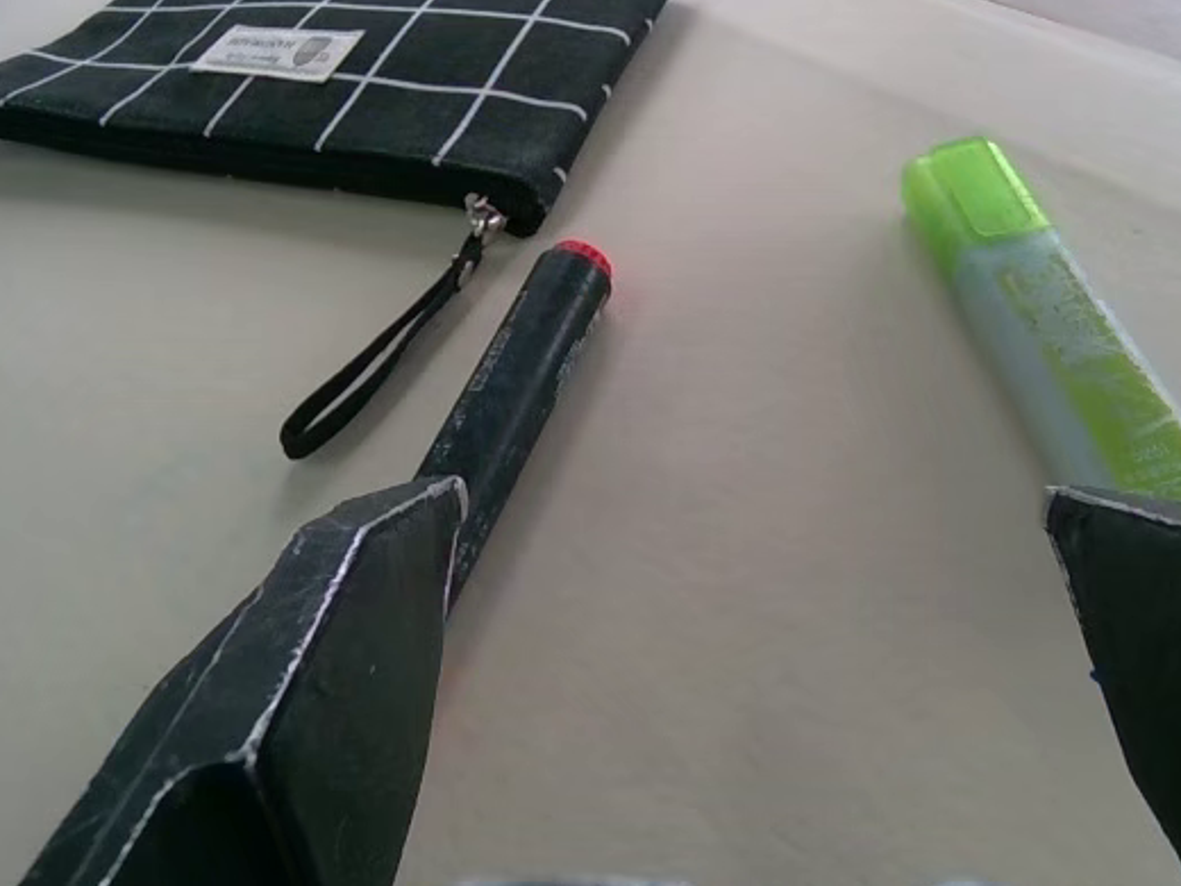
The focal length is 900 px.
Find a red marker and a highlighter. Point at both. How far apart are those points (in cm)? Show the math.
Red marker: at (518, 387), depth ≈ 17.4 cm
Highlighter: at (1064, 330), depth ≈ 16.3 cm
Gap in the image plane ≈ 10.2 cm
Depth gap = 17.4 - 16.3 = 1.1 cm
Total distance = √(gap in the image plane² + depth gap²) = √(10.2² + 1.1²) = 10.3 cm
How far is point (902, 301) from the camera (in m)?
0.192
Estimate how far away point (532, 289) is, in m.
0.189
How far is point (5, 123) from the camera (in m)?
0.252
